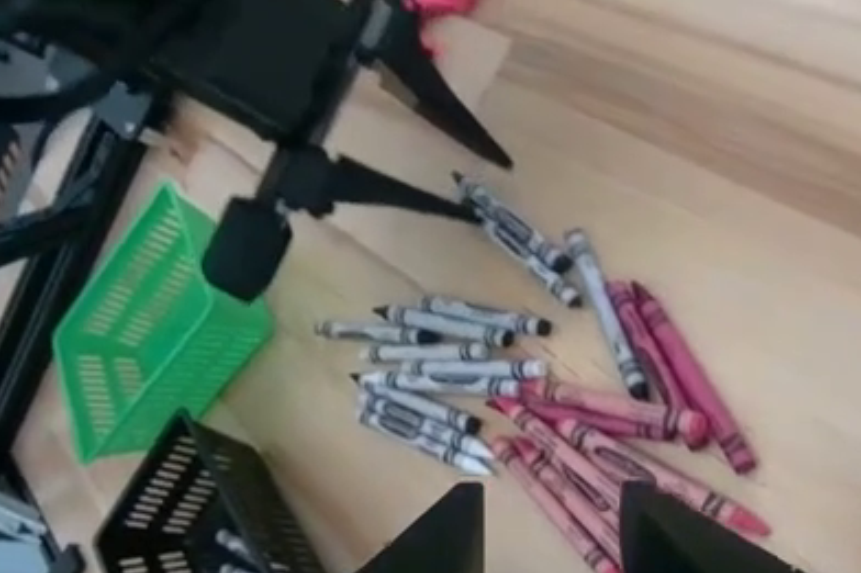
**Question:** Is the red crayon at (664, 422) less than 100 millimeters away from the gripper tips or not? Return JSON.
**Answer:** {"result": false}

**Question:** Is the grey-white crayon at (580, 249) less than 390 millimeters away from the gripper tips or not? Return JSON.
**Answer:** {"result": true}

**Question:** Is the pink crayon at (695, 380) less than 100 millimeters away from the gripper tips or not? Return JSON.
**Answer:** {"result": false}

